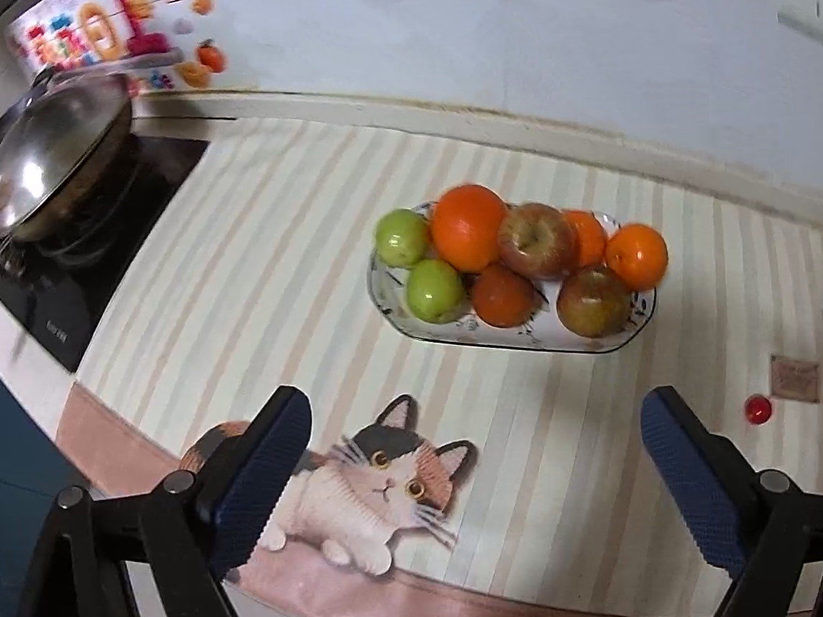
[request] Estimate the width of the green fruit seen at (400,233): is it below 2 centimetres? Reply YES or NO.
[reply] NO
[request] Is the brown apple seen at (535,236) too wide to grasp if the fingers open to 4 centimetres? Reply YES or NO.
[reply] YES
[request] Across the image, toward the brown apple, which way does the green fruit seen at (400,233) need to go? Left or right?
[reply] Right
